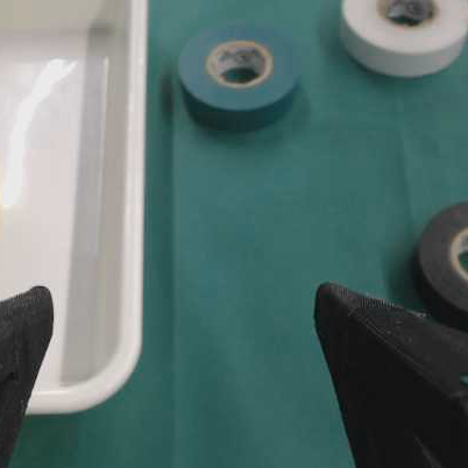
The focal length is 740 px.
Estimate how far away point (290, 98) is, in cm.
42.3
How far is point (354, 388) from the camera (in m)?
0.140
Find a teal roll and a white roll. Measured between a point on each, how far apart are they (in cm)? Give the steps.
Teal roll: at (239, 69), depth ≈ 44.4 cm
White roll: at (391, 47), depth ≈ 42.9 cm
Difference in the image plane ≈ 8.8 cm
Depth difference = 44.4 − 42.9 = 1.5 cm
Total distance = √(difference in the image plane² + depth difference²) = √(8.8² + 1.5²) = 8.9 cm
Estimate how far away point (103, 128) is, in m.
0.431
